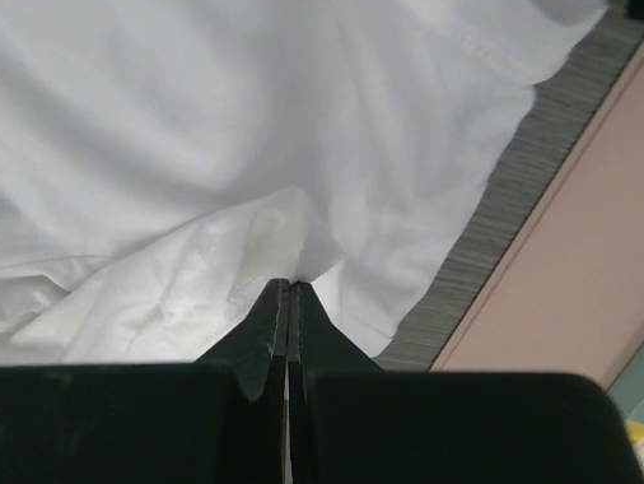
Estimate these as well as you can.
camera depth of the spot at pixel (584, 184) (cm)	18.0
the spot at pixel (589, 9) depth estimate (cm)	13.3
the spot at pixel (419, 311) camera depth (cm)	21.8
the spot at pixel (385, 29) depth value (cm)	14.0
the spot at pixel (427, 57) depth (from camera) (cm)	14.5
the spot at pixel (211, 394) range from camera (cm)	3.6
